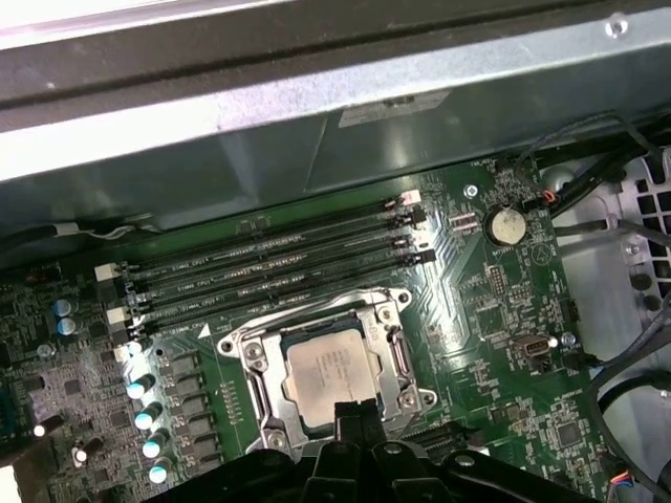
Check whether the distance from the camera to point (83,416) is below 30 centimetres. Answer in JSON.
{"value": true}

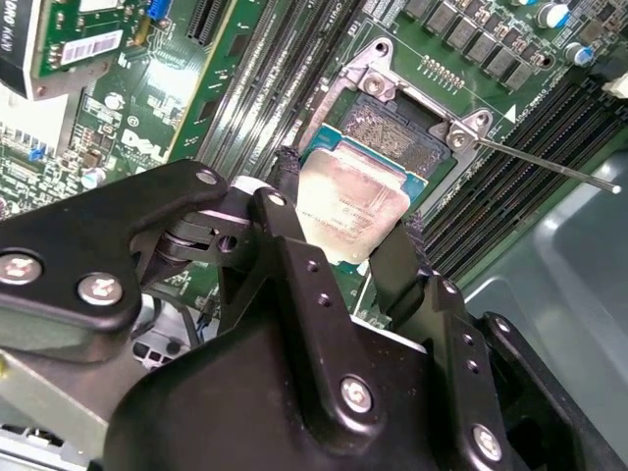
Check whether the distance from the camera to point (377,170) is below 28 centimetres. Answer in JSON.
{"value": true}

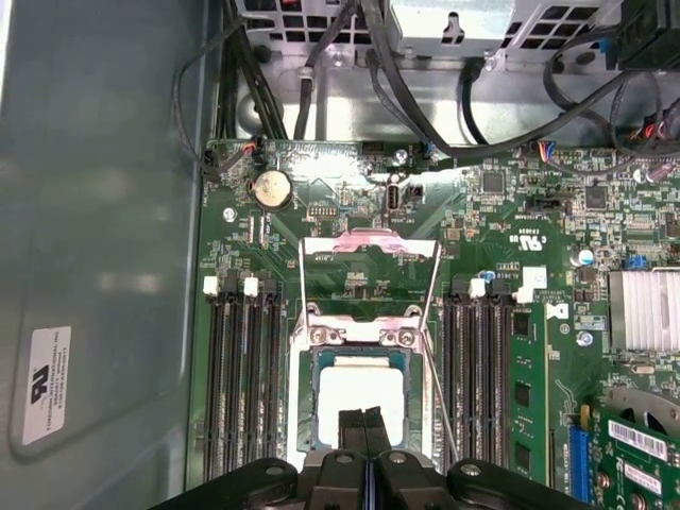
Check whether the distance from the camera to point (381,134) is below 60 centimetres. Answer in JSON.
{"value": true}

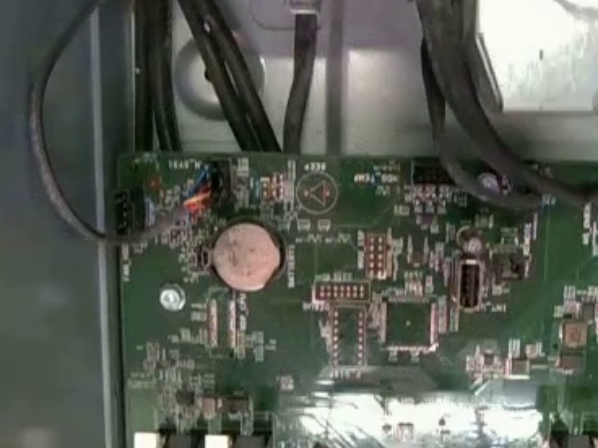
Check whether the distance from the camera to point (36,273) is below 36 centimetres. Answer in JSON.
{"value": true}

